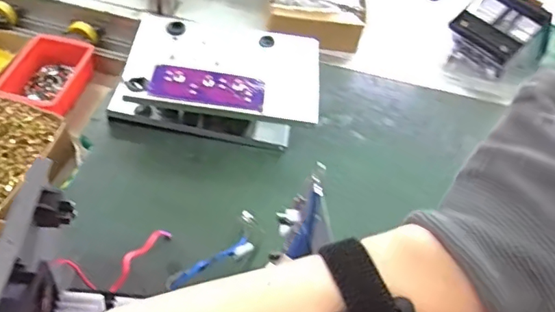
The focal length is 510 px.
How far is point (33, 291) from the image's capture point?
352 millimetres

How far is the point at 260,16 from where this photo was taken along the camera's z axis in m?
0.810

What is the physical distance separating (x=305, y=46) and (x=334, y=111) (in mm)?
96

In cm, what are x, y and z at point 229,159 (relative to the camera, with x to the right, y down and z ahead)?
(-5.8, 0.4, 61.8)

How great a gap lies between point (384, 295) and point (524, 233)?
65 millimetres

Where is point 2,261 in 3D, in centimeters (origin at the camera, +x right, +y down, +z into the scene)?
(-19.0, 7.3, 33.4)

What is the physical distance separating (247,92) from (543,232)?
1.391 ft

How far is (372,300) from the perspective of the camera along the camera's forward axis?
218 millimetres

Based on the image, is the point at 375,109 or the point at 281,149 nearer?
the point at 281,149

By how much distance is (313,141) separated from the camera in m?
0.660

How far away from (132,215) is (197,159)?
0.103 m

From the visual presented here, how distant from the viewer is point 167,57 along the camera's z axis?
0.630m

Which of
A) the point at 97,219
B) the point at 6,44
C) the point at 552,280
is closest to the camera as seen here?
the point at 552,280

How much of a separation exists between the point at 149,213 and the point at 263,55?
24.6cm

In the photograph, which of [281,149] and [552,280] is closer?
[552,280]

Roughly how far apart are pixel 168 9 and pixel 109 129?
258 mm

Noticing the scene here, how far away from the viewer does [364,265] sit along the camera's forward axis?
23.1 cm

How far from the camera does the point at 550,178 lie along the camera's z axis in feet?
0.769

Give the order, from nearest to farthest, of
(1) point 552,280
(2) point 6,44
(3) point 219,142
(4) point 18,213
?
(1) point 552,280, (4) point 18,213, (3) point 219,142, (2) point 6,44

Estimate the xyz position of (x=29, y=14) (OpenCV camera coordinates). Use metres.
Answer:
(-0.414, -0.239, 0.820)

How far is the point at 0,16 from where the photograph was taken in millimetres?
811

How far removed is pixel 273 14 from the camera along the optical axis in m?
0.760

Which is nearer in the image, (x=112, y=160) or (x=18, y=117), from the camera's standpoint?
(x=112, y=160)
